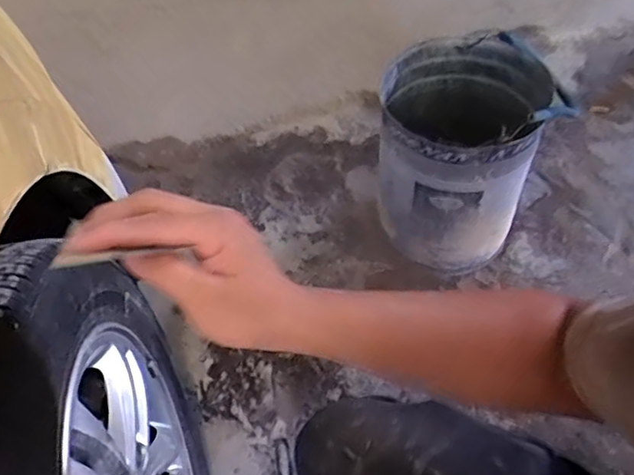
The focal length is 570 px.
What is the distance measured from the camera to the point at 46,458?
424mm

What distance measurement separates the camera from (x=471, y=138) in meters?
1.07

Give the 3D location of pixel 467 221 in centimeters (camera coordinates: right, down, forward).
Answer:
(26.1, -2.8, 99.4)

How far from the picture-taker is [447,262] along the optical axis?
111.3cm

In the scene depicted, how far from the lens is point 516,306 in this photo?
463 millimetres

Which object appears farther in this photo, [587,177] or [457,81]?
[587,177]

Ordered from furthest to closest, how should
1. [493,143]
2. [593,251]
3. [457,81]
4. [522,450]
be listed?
1. [593,251]
2. [457,81]
3. [493,143]
4. [522,450]

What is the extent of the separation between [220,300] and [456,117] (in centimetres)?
81.3

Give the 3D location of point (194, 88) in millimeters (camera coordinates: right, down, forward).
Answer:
(-406, -493, 1893)

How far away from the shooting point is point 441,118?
105.6cm

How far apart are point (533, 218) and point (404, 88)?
40.8 cm

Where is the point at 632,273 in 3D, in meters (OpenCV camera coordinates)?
(0.623, 0.071, 1.127)

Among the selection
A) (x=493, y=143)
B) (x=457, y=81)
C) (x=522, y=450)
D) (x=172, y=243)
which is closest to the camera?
(x=172, y=243)

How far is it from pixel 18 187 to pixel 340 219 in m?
0.80

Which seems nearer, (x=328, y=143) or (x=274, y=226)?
(x=274, y=226)

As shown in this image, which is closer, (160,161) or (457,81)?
(457,81)

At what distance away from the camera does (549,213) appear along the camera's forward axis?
119.2 centimetres

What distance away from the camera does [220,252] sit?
0.36 m

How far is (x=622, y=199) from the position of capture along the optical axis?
1202 millimetres

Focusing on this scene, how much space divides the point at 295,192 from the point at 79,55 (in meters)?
1.13

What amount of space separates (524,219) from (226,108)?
3.519 ft

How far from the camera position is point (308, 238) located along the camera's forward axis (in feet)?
3.91

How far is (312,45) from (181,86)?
0.57 meters
